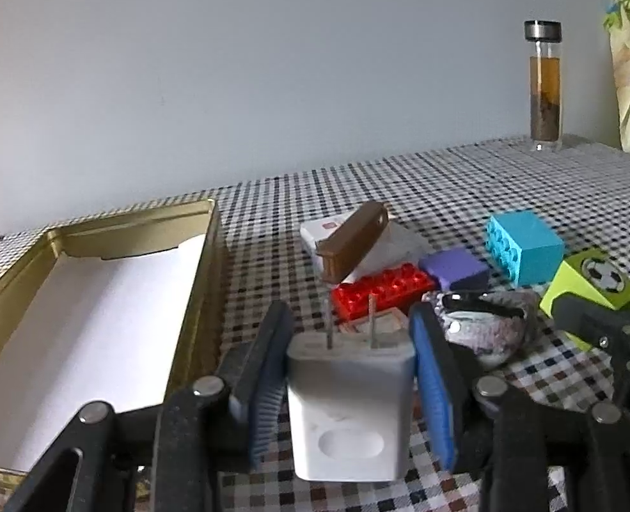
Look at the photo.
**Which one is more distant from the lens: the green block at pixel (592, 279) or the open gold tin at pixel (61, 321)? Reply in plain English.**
Of the green block at pixel (592, 279) and the open gold tin at pixel (61, 321), the camera is farther from the open gold tin.

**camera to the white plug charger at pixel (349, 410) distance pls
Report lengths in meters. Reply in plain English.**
Measured from the camera, the white plug charger at pixel (349, 410) is 0.103 m away.

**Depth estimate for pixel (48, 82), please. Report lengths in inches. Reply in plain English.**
Seen from the camera, pixel (48, 82) lies at a depth of 18.1 in.

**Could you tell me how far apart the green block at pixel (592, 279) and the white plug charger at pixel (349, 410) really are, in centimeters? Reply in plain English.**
The white plug charger at pixel (349, 410) lies at a distance from the green block at pixel (592, 279) of about 12.9 cm.

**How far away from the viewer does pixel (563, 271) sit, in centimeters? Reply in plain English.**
Measured from the camera, pixel (563, 271) is 15.8 cm away.

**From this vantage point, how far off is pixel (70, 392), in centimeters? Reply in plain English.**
Looking through the camera, pixel (70, 392) is about 20.5 cm away.

